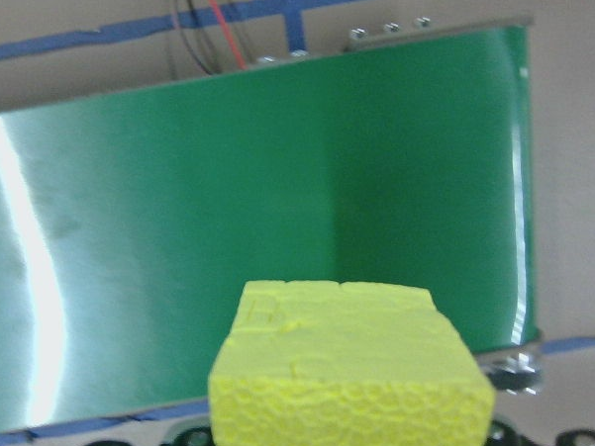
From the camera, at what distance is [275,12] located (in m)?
0.250

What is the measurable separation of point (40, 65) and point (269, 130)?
14.8 cm

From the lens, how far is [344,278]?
0.702ft

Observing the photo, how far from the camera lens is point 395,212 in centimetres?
20.9

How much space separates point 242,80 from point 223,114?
0.016 m

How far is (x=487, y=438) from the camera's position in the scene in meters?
0.105

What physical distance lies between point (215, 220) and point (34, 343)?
105 mm

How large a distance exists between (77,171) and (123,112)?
0.109 feet

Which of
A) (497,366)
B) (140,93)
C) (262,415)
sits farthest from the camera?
(497,366)

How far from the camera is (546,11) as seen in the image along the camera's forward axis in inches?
10.00

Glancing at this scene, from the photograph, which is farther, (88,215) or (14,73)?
(14,73)

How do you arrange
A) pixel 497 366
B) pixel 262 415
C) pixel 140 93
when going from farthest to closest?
pixel 497 366 → pixel 140 93 → pixel 262 415

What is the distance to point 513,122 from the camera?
20.1cm

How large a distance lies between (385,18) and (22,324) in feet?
0.796

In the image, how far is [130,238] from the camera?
20.7cm

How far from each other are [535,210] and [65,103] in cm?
26.3

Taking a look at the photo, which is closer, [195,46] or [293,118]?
[293,118]

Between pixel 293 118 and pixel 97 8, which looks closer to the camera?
pixel 293 118

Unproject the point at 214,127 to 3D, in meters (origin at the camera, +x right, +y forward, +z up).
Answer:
(-0.036, 0.198, 0.041)

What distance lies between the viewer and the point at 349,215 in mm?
208

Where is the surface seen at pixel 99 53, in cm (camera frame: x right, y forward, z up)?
(-10.9, 25.2, 9.3)

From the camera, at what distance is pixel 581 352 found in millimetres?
305

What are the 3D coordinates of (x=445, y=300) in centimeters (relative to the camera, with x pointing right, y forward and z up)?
(7.0, 21.8, -3.7)
